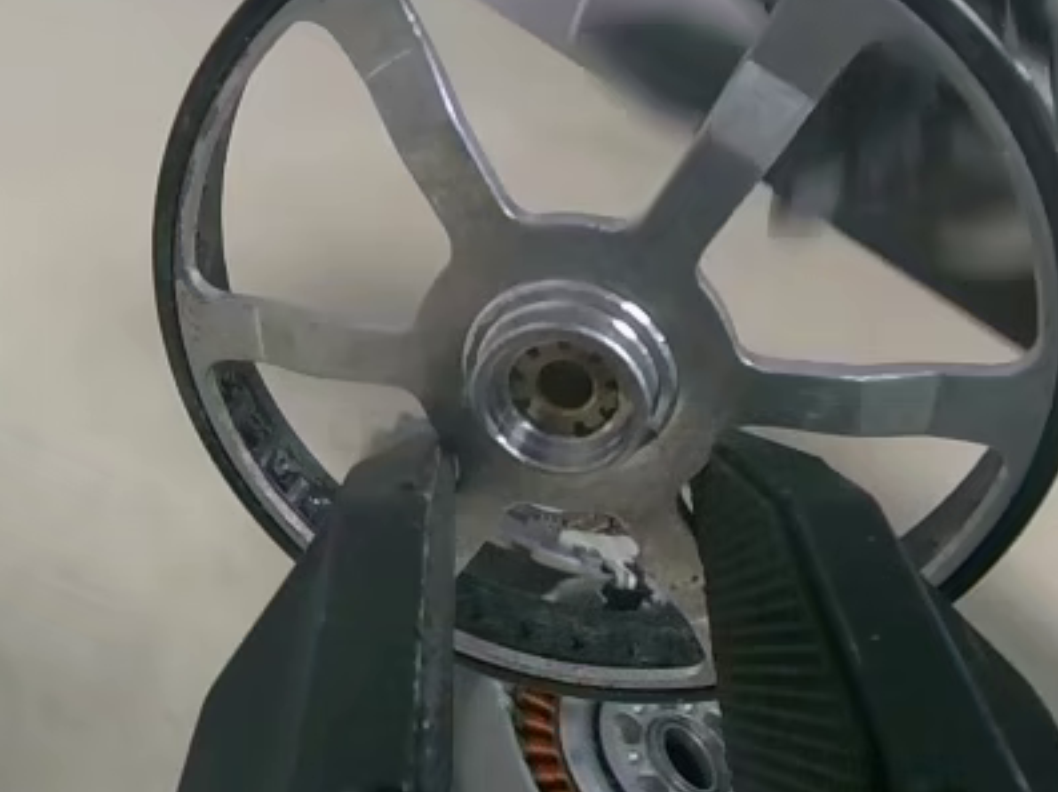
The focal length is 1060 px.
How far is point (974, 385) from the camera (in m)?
0.090
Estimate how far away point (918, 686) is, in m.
0.062
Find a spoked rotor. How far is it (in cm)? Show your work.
Pixel: (571, 358)
Edges: (199, 424), (1040, 102)
Size in the image = sqrt((1040 - 199)**2 + (424 - 102)**2) = 901 px
Physical size ~ 8.0 cm
Distance = focal length * physical size / size in the image = 1060 * 8.0 / 901 = 9.4 cm
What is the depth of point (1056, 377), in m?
0.087
